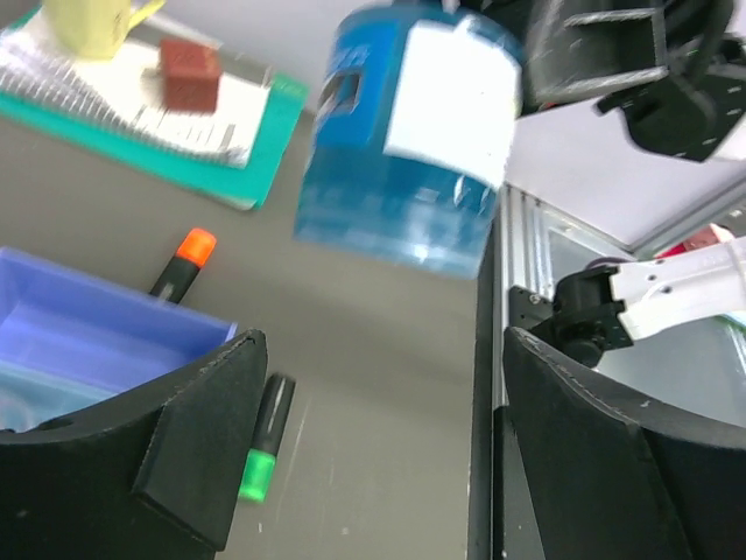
From the end effector fingertips to the blue jar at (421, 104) it is 73 mm.
Along the gripper's pointing direction, the orange cap lies ahead of the fingertips by 225 mm.
To center on the orange cap, the arm must translate left.
